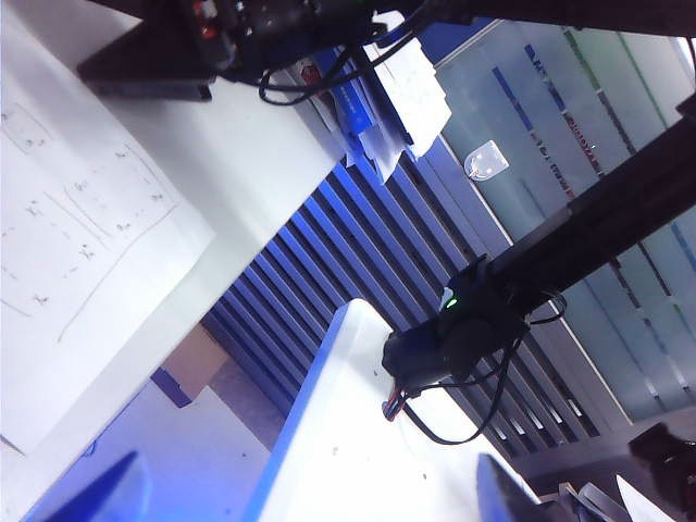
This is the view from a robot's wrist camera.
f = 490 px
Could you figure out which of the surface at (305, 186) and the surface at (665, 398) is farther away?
surface at (665, 398)
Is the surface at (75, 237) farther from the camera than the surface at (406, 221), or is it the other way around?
surface at (406, 221)
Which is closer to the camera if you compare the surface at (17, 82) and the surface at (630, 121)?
surface at (17, 82)
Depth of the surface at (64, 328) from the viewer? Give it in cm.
27.2
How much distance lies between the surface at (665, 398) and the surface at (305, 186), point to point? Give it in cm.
85.2
